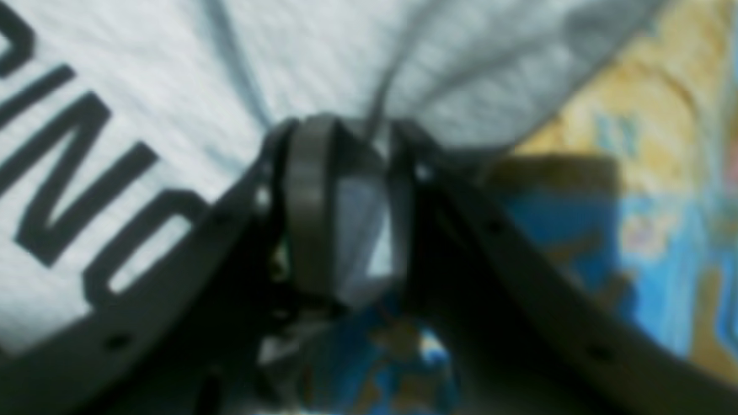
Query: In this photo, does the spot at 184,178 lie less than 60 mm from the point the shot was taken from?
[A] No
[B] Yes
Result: A
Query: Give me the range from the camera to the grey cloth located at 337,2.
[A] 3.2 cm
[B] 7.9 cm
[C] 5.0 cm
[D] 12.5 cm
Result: D
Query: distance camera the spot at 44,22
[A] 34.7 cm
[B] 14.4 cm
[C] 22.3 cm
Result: B
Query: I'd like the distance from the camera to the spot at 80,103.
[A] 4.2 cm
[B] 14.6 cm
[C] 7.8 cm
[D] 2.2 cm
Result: B
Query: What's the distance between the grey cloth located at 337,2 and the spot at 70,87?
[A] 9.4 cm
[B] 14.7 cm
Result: A
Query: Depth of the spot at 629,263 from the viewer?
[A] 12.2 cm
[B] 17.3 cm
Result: A
